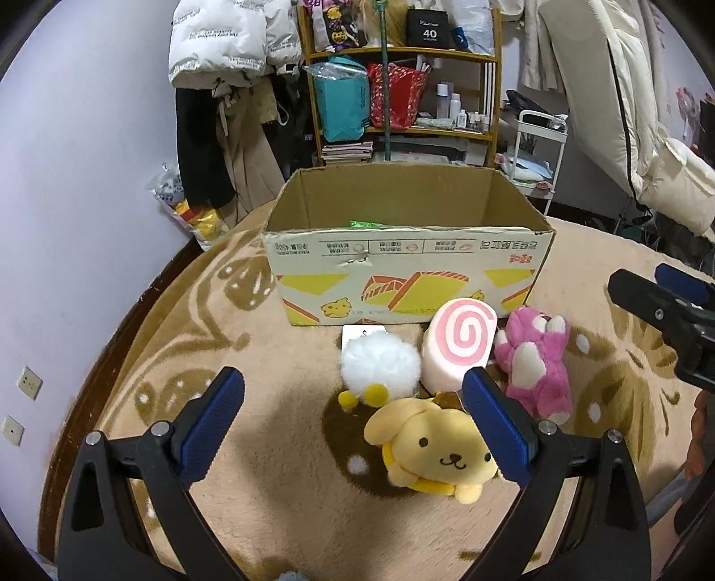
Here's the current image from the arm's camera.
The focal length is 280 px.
The distance from the camera to the point at (145, 369) is 26 cm.
The white pompom toy near (378, 367) has a depth from the camera of 19 cm.
Looking at the point at (232, 174) and the pink swirl roll cushion near (458, 342), the one further back is the point at (232, 174).
The cluttered wooden shelf near (402, 81) and the open cardboard box near (402, 273) sit about 89 cm from each other.
